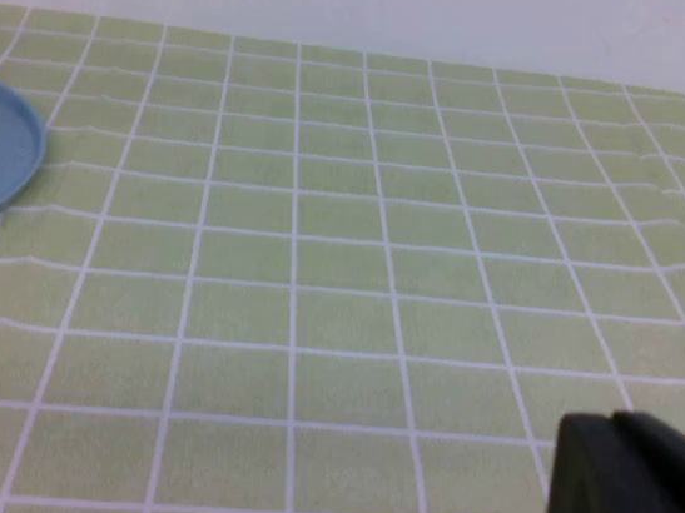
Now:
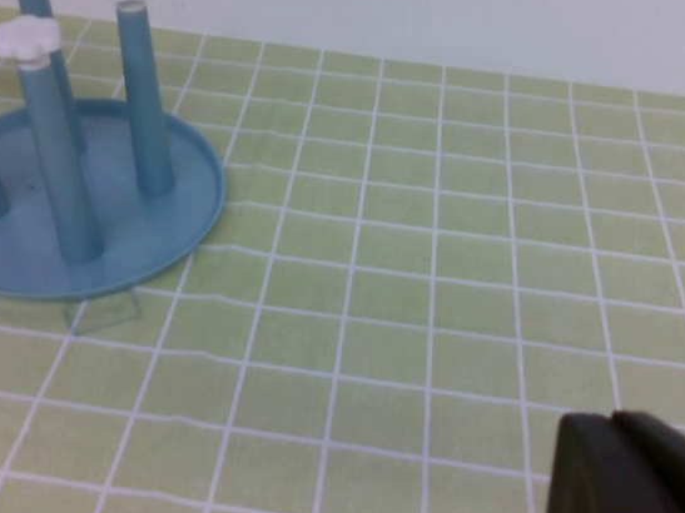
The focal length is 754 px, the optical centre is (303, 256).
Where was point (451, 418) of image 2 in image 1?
[320, 378]
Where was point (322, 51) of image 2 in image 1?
[165, 26]
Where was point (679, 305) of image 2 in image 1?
[559, 258]
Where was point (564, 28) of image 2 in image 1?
[419, 1]
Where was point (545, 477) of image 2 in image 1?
[434, 434]
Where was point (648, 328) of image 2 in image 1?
[529, 278]
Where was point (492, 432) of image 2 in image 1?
[369, 390]
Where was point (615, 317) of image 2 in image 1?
[493, 267]
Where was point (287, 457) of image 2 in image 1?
[114, 433]
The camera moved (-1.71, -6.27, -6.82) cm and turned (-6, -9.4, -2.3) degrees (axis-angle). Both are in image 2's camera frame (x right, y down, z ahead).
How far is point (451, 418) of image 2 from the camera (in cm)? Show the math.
Match in image 1: (320, 378)
Lens distortion: small
Without the rotation = (320, 378) rotated by (6, 9.4, 2.3) degrees = (441, 302)
Shift in y = 302 - 418 = -116 px
Pixels from centre = 302 - 256 = 46 px
Depth = (focal length * move down - pixels from centre * move ahead) / shift = (754 * (-6.27) - 46 * (-6.82)) / (-116) = (-4727.58 - (-313.72)) / (-116) = -4413.86 / (-116) = 38.1 cm
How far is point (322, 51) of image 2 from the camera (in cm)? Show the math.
Match in image 1: (165, 26)
Lens distortion: small
Without the rotation = (165, 26) rotated by (6, 9.4, 2.3) degrees = (299, -62)
Shift in y = -62 - 51 = -113 px
Pixels from centre = -62 - 256 = -318 px
Depth = (focal length * move down - pixels from centre * move ahead) / shift = (754 * (-6.27) - (-318) * (-6.82)) / (-113) = (-4727.58 - 2168.76) / (-113) = -6896.34 / (-113) = 61.0 cm
